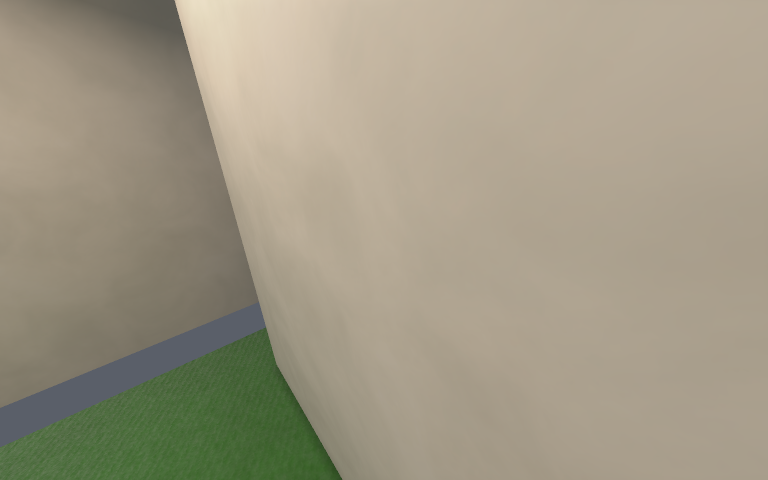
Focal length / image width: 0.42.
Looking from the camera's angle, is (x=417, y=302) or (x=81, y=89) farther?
(x=81, y=89)

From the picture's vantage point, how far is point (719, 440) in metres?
0.232

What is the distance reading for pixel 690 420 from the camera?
0.799 feet

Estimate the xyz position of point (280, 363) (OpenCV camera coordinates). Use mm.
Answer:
(-565, 674, 1855)

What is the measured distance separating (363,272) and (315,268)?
0.835 ft

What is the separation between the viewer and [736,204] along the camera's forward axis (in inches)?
7.42

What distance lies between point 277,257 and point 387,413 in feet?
2.009

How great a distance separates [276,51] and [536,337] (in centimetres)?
62.5

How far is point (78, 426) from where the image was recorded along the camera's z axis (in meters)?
1.709

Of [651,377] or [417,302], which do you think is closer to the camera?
[651,377]

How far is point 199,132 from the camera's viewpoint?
189.9 centimetres

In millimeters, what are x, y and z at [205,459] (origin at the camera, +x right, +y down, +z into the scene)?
(-809, 995, 1540)

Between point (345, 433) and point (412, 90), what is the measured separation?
1.119 m

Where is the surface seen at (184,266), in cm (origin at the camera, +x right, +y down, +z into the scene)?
(-124.3, 16.5, 211.7)

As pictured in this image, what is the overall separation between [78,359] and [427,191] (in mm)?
2506

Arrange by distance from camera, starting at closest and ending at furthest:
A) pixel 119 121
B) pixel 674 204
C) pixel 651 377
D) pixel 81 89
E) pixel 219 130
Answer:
pixel 674 204, pixel 651 377, pixel 219 130, pixel 81 89, pixel 119 121

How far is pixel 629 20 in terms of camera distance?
0.201 meters

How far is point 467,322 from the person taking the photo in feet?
1.363

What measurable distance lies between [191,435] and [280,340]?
64.4 cm

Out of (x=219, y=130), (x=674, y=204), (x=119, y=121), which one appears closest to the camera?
(x=674, y=204)

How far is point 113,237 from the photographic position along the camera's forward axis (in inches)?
72.55

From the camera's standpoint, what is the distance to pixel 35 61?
1.448 m
